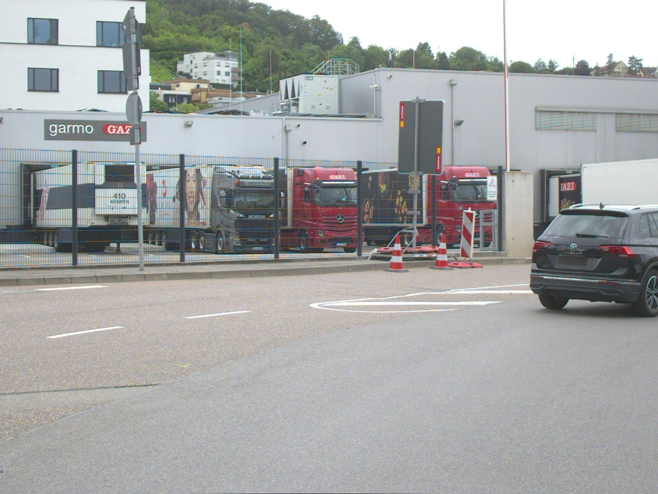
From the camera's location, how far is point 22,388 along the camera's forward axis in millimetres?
11490

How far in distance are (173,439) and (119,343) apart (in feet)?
18.2

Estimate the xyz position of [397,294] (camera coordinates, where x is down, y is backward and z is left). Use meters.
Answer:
(0.78, -23.21, -1.13)

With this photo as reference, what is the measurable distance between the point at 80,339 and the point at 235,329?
7.53 ft

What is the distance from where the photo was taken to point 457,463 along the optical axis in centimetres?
892

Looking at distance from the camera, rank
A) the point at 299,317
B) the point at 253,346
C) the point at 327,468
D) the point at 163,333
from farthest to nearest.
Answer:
the point at 299,317, the point at 163,333, the point at 253,346, the point at 327,468

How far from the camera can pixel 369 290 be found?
23.8 meters

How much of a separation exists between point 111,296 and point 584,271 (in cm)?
691

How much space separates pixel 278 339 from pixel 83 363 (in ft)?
10.7

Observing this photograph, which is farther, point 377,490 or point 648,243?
point 648,243

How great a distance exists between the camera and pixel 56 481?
780 cm

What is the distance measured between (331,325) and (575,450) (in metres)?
8.35

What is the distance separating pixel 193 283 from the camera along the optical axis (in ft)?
78.1

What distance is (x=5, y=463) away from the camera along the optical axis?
831 cm

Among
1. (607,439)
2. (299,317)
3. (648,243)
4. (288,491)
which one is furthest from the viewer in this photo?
(648,243)

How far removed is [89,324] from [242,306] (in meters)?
3.66

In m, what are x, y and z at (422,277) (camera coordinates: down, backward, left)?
(0.58, -27.31, -1.81)

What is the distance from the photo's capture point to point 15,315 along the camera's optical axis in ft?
57.2

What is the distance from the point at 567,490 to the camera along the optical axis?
8.26 m

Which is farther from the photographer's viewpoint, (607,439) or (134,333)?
(134,333)

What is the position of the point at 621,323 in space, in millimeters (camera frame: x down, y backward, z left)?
(1034, -19297, -3993)

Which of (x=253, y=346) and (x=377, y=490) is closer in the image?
(x=377, y=490)

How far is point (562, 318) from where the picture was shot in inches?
784
